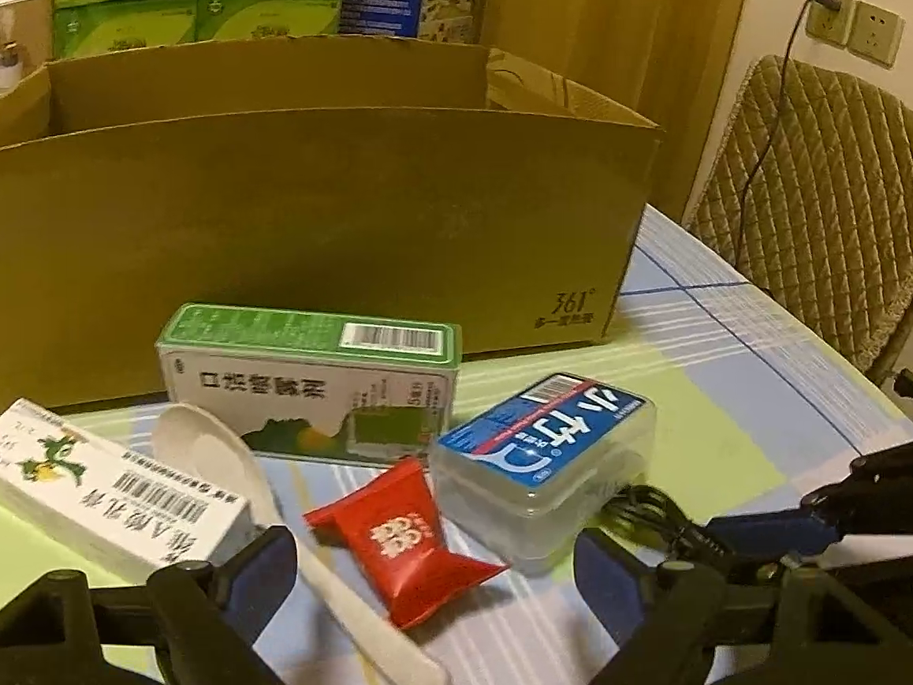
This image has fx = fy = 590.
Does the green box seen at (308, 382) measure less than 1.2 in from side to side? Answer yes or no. No
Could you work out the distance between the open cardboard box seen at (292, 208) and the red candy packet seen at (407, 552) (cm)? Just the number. 14.2
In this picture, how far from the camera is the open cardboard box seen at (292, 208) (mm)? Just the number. 228
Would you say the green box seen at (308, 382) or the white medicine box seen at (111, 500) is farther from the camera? green box
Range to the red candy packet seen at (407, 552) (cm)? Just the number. 19.3
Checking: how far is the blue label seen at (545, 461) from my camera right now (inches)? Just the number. 8.2
